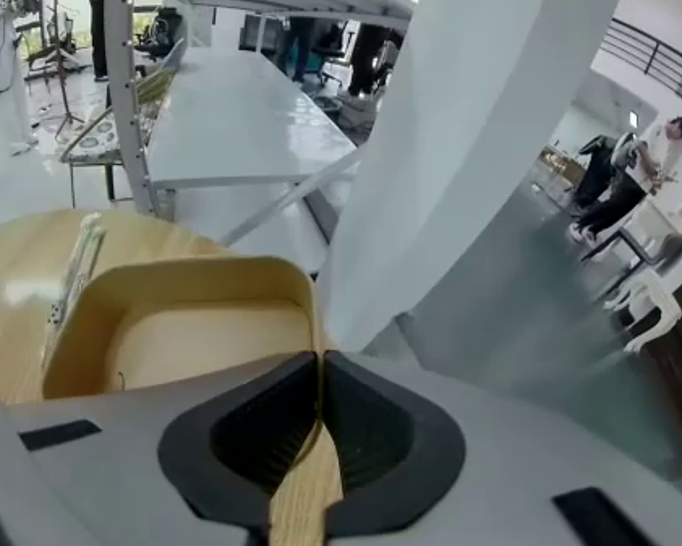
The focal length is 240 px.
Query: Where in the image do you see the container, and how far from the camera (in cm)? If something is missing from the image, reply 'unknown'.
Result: [177, 334], 16.0 centimeters
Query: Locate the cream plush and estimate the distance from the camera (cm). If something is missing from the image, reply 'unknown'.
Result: unknown
